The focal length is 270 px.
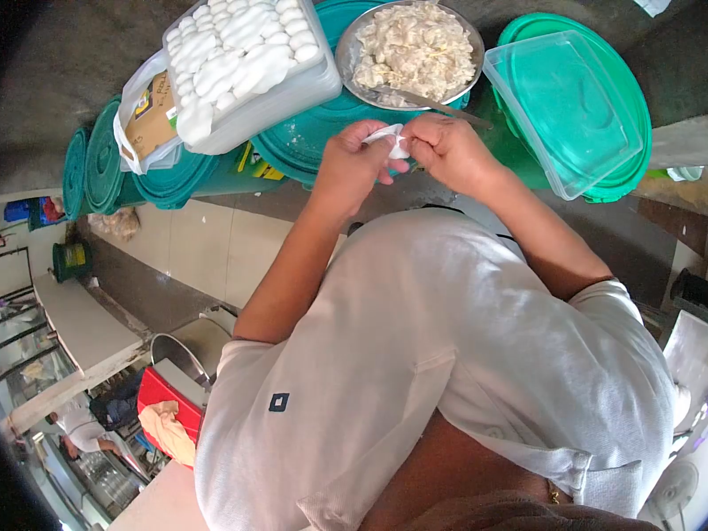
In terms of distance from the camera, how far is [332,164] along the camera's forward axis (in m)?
0.279

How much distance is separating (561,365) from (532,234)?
0.173 metres

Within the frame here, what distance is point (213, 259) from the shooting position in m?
1.632

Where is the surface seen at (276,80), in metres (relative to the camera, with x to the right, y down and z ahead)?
(-0.126, -0.278, 0.332)

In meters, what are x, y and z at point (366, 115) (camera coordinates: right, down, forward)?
(0.018, -0.278, 0.450)

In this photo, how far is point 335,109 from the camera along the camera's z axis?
1.468 feet

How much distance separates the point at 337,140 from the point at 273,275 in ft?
0.580

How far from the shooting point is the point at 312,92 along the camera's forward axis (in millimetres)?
377

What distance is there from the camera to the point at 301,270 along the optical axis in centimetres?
30.9

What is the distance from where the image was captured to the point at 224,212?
1.526 m

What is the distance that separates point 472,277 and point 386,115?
0.366 m

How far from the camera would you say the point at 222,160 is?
54.2 centimetres

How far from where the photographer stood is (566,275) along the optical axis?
0.253 m

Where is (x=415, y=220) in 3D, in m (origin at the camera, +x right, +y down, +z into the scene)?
(0.074, -0.054, 0.318)

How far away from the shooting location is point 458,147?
247 millimetres
